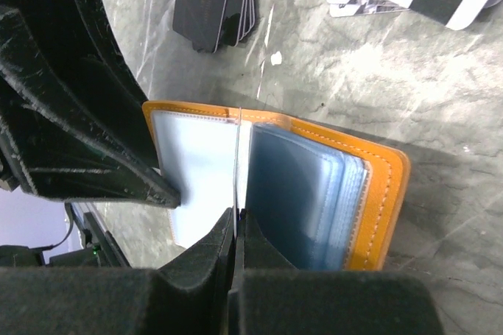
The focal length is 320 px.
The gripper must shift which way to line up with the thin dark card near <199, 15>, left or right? Looks like left.
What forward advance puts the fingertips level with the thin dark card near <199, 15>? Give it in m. Around 0.102 meters to go.
